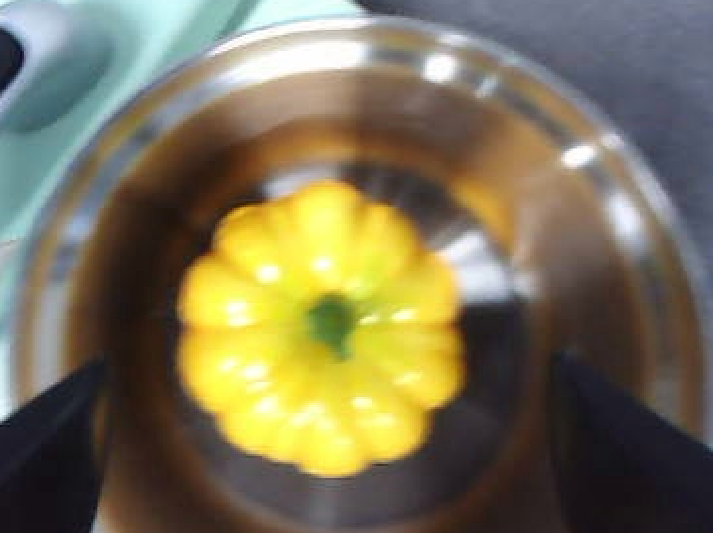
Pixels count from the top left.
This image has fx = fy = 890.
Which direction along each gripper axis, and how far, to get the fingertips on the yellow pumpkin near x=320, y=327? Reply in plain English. Move 0.2 centimeters to the left, 4.8 centimeters down and 9.5 centimeters forward.
